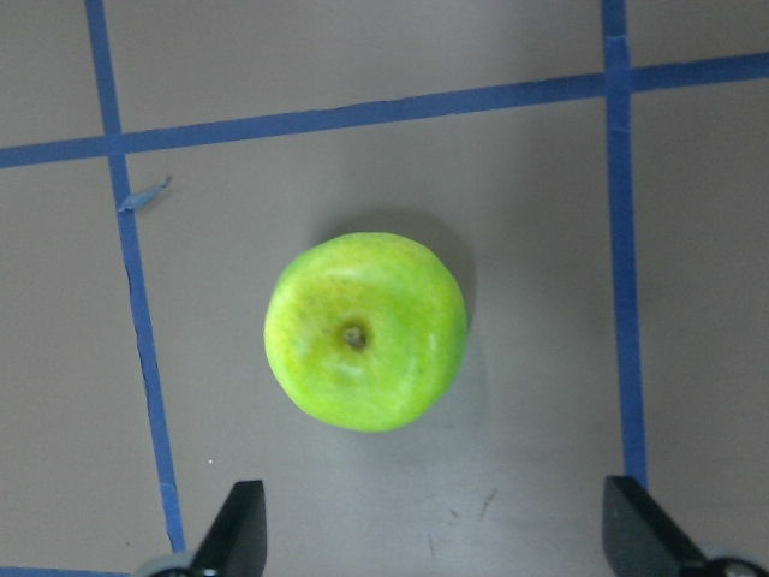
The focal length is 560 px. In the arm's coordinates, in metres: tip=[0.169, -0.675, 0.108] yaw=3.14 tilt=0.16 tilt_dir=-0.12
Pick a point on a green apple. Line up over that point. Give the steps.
Green apple: at (367, 319)
Where the gripper would land: (451, 387)
Offset right in the picture: about -0.027 m
Offset up in the picture: about 0.044 m
Picture right, in the arm's axes = (cos(yaw), sin(yaw)) = (cos(3.14), sin(3.14)) = (-1.000, 0.002)
Picture up, in the arm's axes = (-sin(yaw), cos(yaw)) = (-0.002, -1.000)
Move = offset right * picture right + offset up * picture up = -0.027 * (-1.000, 0.002) + 0.044 * (-0.002, -1.000) = (0.027, -0.044) m
New position = tip + move = (0.169, -0.675) + (0.027, -0.044) = (0.196, -0.719) m
Length of the move = sqrt(0.027^2 + (-0.044)^2) = 0.052 m
Lined up already (within 0.02 m)? 0.052 >= 0.02, so no
